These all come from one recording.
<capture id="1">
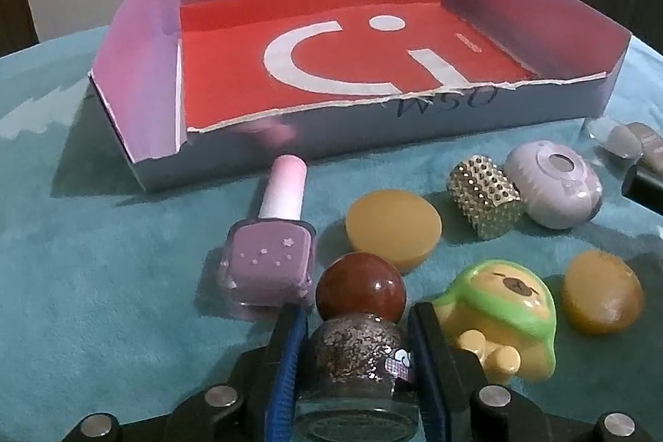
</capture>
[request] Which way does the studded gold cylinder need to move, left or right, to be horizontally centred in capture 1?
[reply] left
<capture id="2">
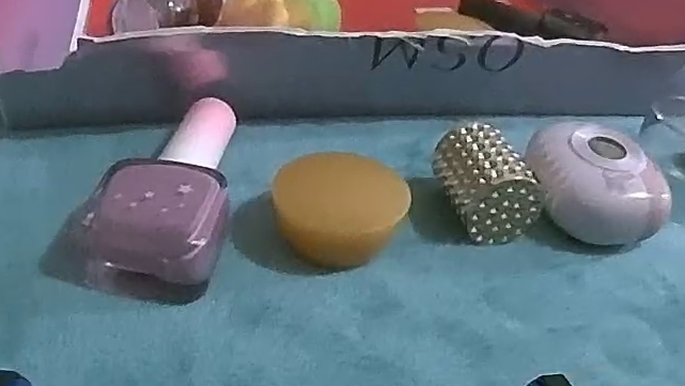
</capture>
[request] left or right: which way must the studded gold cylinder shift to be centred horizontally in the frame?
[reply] left
